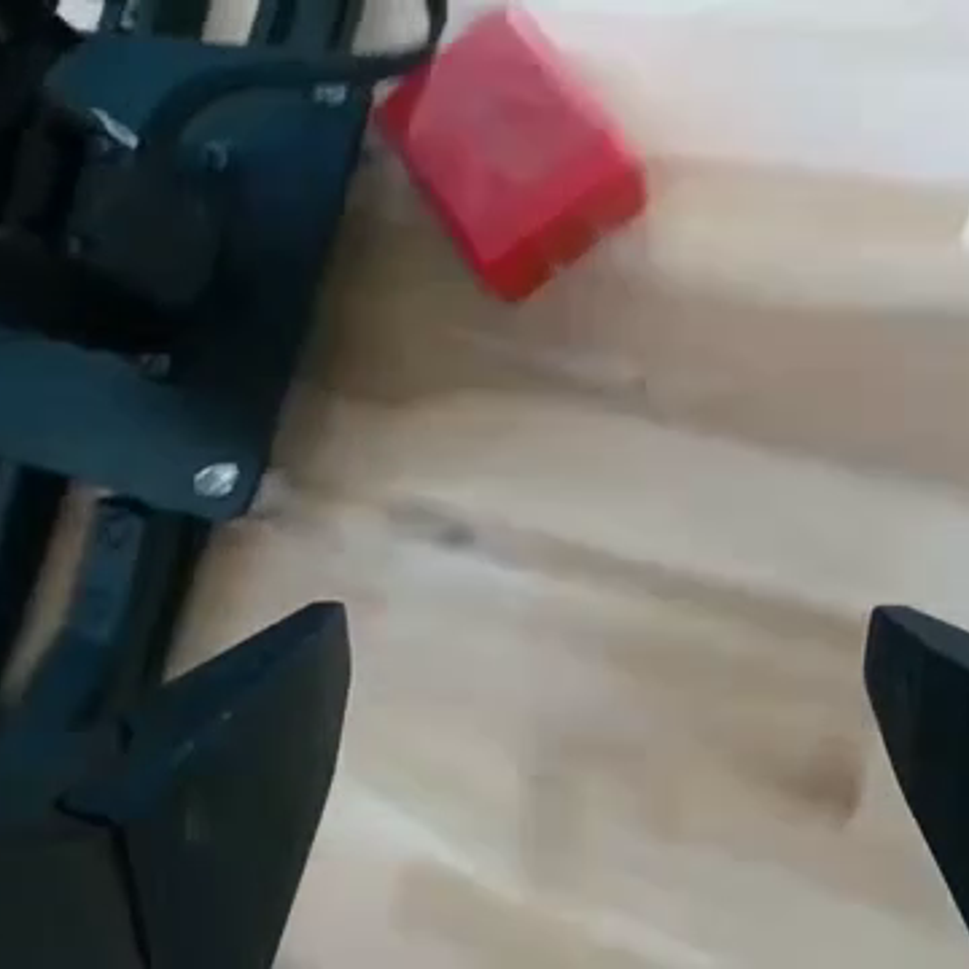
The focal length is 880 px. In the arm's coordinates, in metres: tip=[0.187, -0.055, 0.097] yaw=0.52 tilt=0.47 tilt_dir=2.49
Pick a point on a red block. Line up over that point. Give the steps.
Red block: at (512, 149)
Going straight down, the gripper lands at: (649, 604)
Gap right in the image ≈ -0.028 m
Gap up in the image ≈ 0.106 m
Image right, in the arm's axes = (cos(yaw), sin(yaw)) = (cos(0.52), sin(0.52)) = (0.868, 0.497)
Image up, in the arm's axes = (-sin(yaw), cos(yaw)) = (-0.497, 0.868)
Move = gap right × image right + gap up × image up = -0.028 × (0.868, 0.497) + 0.106 × (-0.497, 0.868) = (-0.077, 0.078) m
New position = tip + move = (0.187, -0.055) + (-0.077, 0.078) = (0.110, 0.023) m
Length of the move = √((-0.077)² + 0.078²) = 0.110 m
Lined up before the move (within 0.02 m)? 0.110 ≥ 0.02, so no
